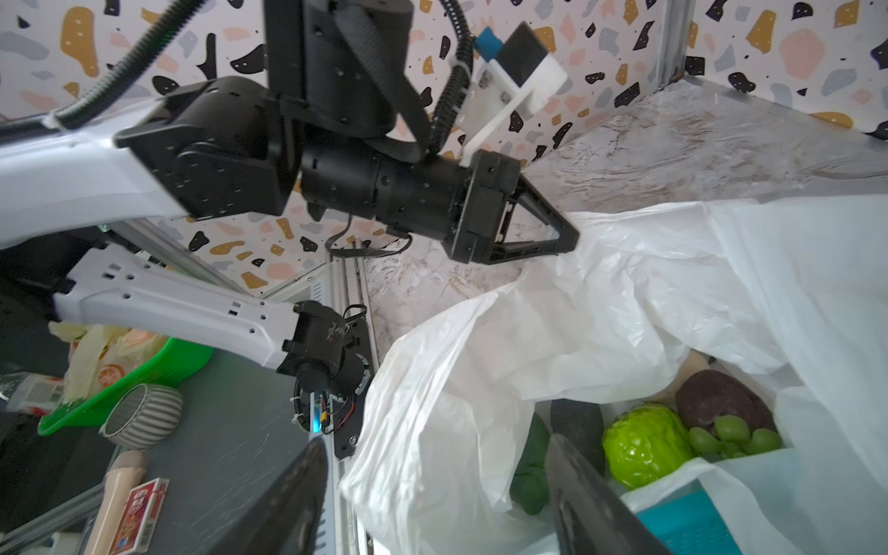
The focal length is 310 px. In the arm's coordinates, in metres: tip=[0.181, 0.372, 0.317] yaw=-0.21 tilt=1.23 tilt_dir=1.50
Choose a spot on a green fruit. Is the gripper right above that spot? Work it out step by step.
Green fruit: pixel (644, 447)
Going straight down, the gripper lands at: (546, 534)
Offset right in the picture ≈ 0.098 m
Offset up in the picture ≈ 0.045 m
Picture right, in the arm's axes = (cos(yaw), sin(yaw)) = (cos(-0.21), sin(-0.21)) = (0.978, -0.208)
Picture up, in the arm's axes = (-sin(yaw), cos(yaw)) = (0.208, 0.978)
Move = offset right · picture right + offset up · picture up = 0.098 · (0.978, -0.208) + 0.045 · (0.208, 0.978) = (0.105, 0.024) m
Goal = tip + move = (0.181, 0.372) + (0.105, 0.024) = (0.286, 0.396) m
Length of the move = √(0.105² + 0.024²) = 0.108 m
Lined up (within 0.02 m)? 0.108 ≥ 0.02, so no
